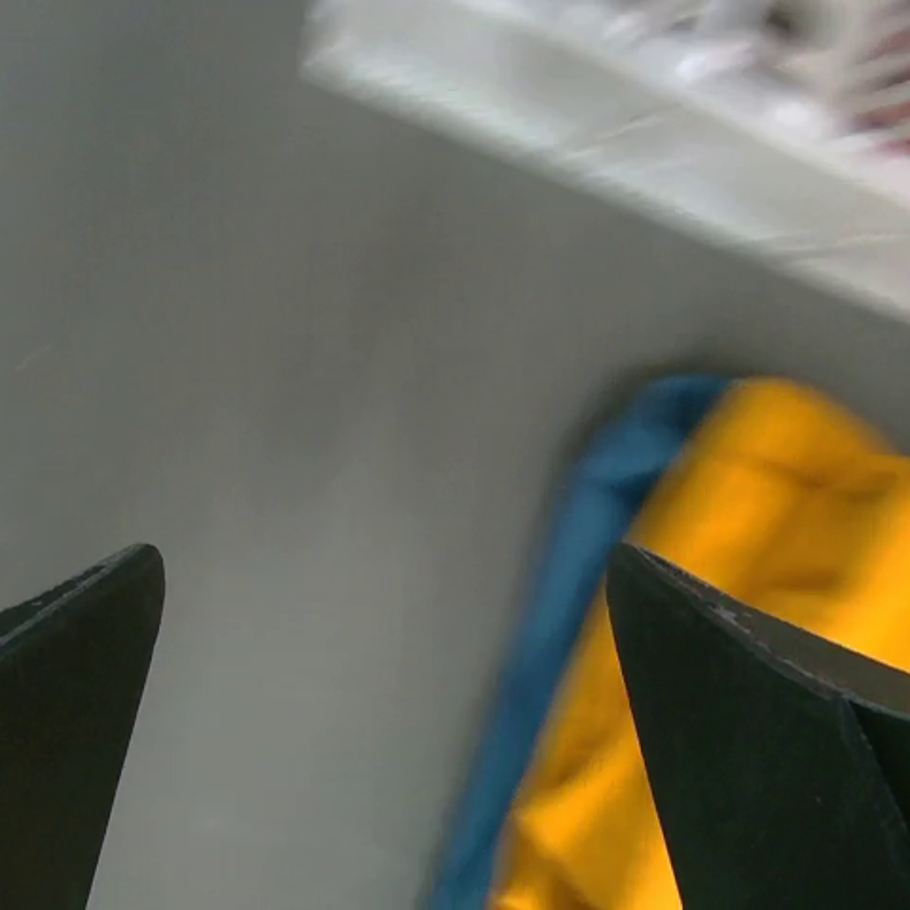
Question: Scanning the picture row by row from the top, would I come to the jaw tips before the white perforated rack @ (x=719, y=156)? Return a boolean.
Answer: false

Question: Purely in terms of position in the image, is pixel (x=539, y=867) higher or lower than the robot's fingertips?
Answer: lower

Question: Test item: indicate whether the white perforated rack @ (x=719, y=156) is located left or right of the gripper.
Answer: right

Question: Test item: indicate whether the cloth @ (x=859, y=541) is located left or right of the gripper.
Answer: right

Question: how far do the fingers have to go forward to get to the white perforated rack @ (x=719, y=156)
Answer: around 11.6 cm

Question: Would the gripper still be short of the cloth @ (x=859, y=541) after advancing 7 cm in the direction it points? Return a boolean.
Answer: false

